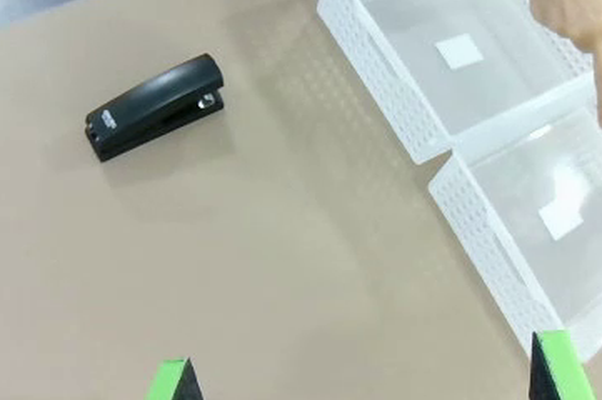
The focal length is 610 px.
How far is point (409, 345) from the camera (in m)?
0.49
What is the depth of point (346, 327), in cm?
48.5
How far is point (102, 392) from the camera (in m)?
0.41
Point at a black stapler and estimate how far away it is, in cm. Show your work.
Position in the image: (155, 105)
Edges: (87, 138), (222, 76)
Size in the image = √((222 − 87)² + (138 − 76)²) = 149 px
True size ≈ 11.9 cm
Distance from the camera = focal length × true size ÷ size in the image = 610 × 11.9 ÷ 149 = 48.7 cm
